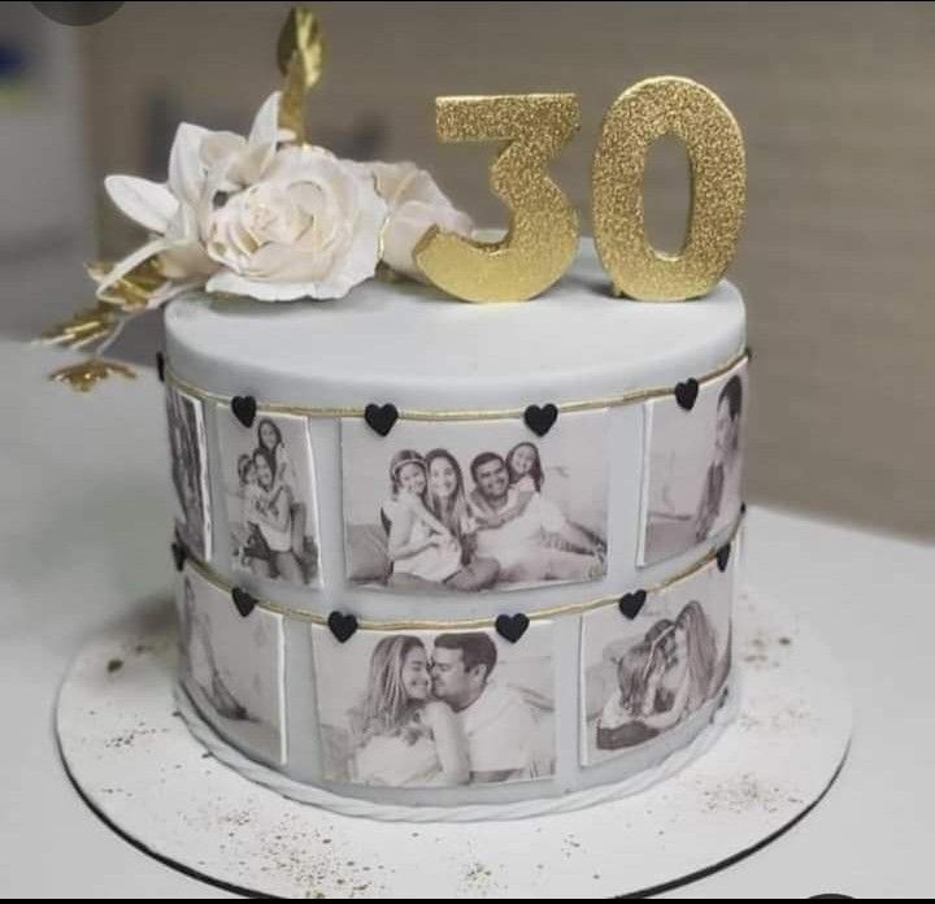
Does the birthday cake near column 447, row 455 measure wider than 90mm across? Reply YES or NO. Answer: YES
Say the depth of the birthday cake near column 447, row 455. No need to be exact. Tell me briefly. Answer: It's roughly 733mm from the lens.
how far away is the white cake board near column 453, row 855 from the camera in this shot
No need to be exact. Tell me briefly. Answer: The white cake board near column 453, row 855 sits about 751mm away.
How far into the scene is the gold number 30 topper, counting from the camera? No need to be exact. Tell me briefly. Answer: 798mm, roughly.
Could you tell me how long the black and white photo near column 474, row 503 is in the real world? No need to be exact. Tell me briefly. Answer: Estimated 84mm.
